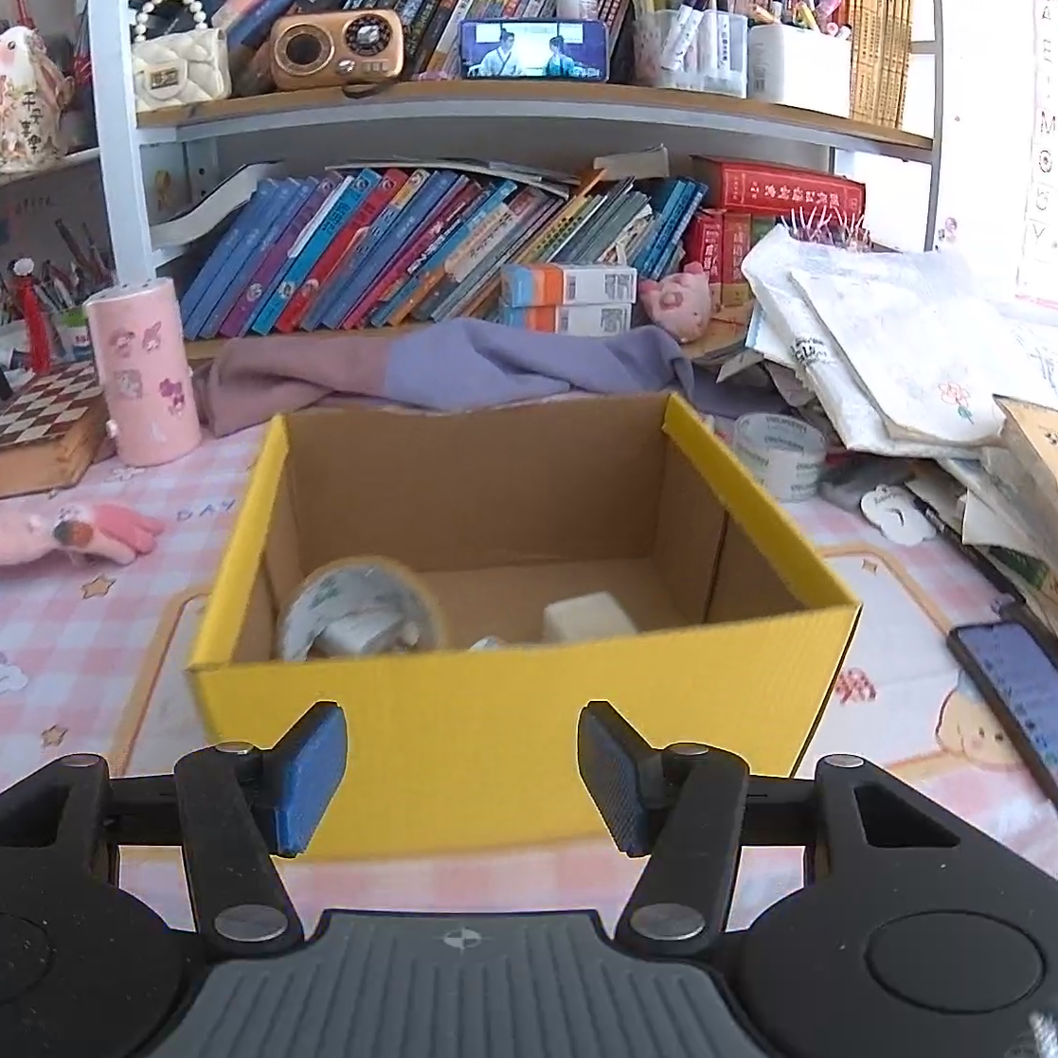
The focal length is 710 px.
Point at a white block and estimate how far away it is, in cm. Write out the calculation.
Position in the image: (591, 620)
Edge pixels: (542, 623), (626, 611)
Size in pixels = √((626 − 542)² + (623 − 611)²) = 85 px
Physical size ≈ 4.6 cm
Depth = focal length × physical size / size in pixels = 710 × 4.6 / 85 = 38.4 cm
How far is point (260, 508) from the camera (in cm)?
32.0
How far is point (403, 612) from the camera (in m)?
0.345
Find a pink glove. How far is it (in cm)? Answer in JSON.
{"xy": [75, 530], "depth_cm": 44.2}
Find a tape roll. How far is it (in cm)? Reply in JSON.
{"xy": [359, 611], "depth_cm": 36.7}
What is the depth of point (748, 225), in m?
0.768
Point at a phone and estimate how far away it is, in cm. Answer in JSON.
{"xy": [1041, 720], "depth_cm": 29.7}
